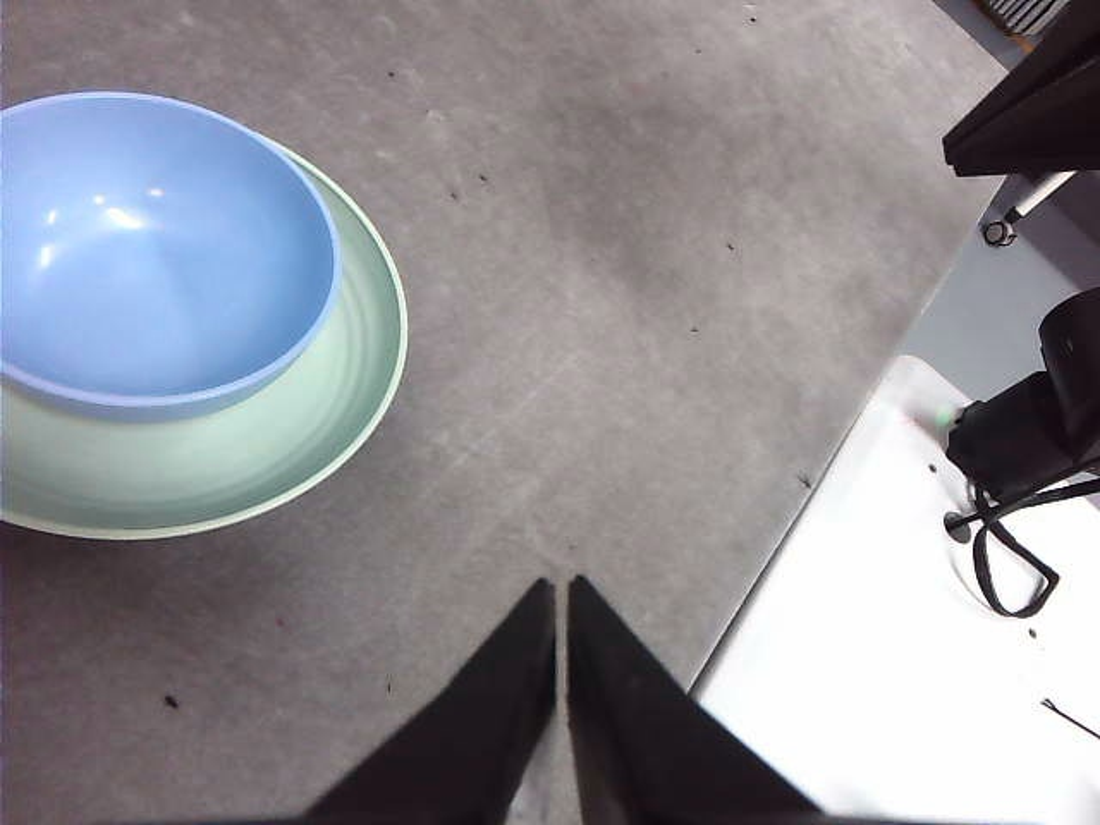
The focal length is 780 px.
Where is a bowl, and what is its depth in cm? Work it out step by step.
Location: (152, 250)
Endpoints: (170, 98), (170, 418)
Span in the image = 418 − 98 = 320 px
Physical span ≈ 12.0 cm
Depth = focal length × physical span ÷ span in the image = 780 × 12.0 ÷ 320 = 29.2 cm
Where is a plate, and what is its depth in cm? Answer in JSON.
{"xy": [260, 454], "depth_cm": 29.0}
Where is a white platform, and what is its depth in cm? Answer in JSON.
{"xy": [894, 653], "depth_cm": 40.4}
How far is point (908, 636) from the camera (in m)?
0.41
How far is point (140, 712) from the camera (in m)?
0.27
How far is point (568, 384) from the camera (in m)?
0.40
